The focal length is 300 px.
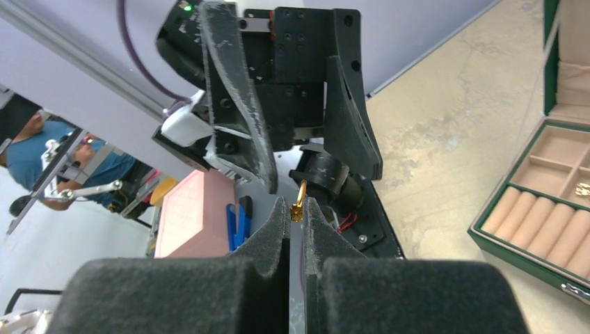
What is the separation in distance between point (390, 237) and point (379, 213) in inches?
1.90

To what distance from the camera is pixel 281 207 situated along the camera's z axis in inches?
4.95

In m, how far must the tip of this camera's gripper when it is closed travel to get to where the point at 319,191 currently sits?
0.307

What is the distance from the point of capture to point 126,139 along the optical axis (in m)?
0.788

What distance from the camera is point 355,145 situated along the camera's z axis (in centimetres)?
18.7

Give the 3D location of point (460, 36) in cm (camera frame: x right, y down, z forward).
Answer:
(31.8, -26.9, 59.4)

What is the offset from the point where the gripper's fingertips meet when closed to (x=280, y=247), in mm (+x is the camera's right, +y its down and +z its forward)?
(-4, 6, -65)

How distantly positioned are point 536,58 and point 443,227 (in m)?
0.307

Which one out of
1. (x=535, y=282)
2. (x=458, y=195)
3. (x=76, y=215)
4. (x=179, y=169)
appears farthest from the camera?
(x=76, y=215)

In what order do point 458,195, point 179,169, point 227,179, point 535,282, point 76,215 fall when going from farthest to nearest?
point 76,215 > point 179,169 > point 227,179 > point 458,195 > point 535,282

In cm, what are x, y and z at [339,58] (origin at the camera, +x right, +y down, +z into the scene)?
(2.6, -7.6, 20.0)

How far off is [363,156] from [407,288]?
15.2cm

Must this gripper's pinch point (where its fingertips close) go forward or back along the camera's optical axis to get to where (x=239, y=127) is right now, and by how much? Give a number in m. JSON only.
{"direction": "forward", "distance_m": 0.042}

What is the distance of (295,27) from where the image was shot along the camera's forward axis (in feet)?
0.680

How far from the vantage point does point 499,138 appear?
441 mm

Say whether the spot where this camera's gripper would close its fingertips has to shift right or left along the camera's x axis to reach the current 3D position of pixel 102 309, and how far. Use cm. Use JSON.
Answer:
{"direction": "left", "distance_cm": 1.9}

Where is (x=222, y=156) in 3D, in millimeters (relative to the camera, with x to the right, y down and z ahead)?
(-52, -10, 204)

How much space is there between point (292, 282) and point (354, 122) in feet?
0.415

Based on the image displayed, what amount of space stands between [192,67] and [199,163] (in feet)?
0.977

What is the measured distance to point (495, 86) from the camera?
48.8 centimetres

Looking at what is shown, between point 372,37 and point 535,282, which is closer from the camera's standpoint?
point 535,282

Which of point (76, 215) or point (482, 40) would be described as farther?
point (76, 215)

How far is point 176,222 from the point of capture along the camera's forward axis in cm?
72.1

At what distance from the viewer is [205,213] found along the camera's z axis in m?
0.673

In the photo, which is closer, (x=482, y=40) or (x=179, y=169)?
(x=482, y=40)

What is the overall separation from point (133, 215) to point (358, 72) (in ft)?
5.418

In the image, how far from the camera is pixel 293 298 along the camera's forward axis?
8.1 centimetres
